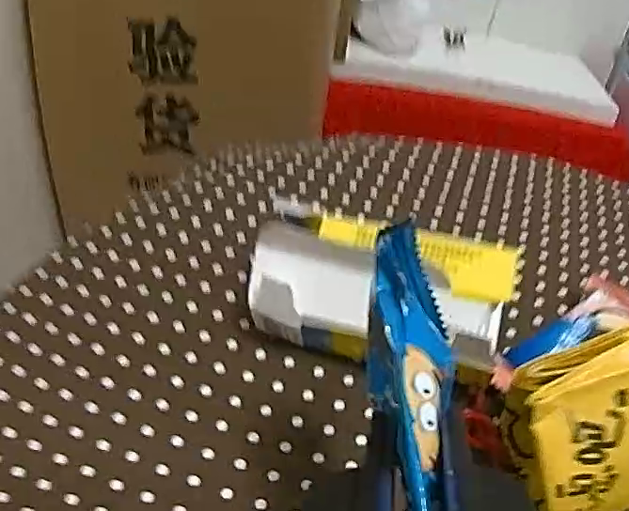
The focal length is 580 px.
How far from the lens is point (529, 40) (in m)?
1.407

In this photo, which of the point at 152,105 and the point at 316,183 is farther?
the point at 152,105

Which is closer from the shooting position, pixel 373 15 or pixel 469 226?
pixel 469 226

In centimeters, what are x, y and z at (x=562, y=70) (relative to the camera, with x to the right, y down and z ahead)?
(60.5, -47.3, 130.2)

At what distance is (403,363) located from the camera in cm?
10.8

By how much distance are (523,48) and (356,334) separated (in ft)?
4.630

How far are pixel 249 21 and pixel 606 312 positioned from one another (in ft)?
2.114

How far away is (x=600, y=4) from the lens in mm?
1299

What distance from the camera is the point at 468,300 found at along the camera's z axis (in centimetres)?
18.7

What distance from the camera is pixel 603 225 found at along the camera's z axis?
308 millimetres

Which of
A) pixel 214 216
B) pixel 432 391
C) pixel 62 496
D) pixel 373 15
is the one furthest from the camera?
pixel 373 15

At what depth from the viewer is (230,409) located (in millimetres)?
205

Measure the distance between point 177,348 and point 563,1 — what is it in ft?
4.841

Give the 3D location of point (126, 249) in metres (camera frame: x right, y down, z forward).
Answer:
(-0.087, -0.003, 0.259)

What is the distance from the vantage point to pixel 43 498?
0.558 ft

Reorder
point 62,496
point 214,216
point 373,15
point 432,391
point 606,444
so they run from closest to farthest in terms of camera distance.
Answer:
point 432,391 < point 606,444 < point 62,496 < point 214,216 < point 373,15

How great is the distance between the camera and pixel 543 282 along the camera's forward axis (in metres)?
0.268

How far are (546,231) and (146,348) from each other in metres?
0.214

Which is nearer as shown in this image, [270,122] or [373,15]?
[270,122]

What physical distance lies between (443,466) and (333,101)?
1.149 metres

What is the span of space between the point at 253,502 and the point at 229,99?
0.714m

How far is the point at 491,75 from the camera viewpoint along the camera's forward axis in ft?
3.958

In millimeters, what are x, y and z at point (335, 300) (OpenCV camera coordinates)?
(7, 16, 202)
